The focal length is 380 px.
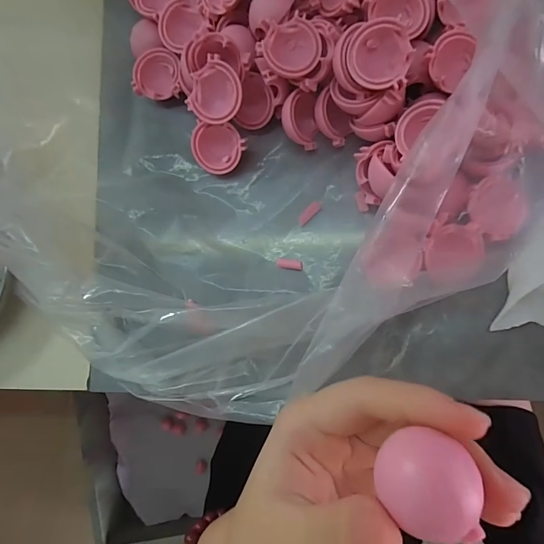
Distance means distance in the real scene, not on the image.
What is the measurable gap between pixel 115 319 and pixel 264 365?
89 millimetres

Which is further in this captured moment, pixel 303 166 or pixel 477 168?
pixel 303 166

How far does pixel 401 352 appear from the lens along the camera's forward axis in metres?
0.201

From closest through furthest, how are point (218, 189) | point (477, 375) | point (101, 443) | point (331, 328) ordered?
point (331, 328) < point (477, 375) < point (218, 189) < point (101, 443)

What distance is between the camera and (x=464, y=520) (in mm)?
102

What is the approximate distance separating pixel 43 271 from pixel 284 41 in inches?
6.86

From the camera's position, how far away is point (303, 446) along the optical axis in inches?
5.97

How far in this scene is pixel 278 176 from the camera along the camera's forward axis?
221mm

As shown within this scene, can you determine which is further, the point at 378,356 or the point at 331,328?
the point at 378,356

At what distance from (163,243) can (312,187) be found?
0.297 feet

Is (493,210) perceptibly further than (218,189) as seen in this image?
No

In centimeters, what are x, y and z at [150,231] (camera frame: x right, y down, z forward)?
(-6.8, -2.3, 21.1)

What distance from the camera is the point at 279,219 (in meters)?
0.218

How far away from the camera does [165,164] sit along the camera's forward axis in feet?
0.751

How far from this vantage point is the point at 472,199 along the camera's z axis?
0.187 m

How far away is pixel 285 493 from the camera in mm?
149

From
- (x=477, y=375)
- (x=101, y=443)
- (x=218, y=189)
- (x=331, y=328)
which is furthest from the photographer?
(x=101, y=443)

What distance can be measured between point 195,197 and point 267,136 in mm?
57

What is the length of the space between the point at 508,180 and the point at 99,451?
3.325ft

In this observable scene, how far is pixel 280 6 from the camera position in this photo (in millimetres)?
194

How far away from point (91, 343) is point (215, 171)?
4.79 inches

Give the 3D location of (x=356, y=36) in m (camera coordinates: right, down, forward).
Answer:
(0.038, -0.107, 0.172)

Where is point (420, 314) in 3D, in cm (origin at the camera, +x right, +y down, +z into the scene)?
(8.0, 2.3, 20.1)
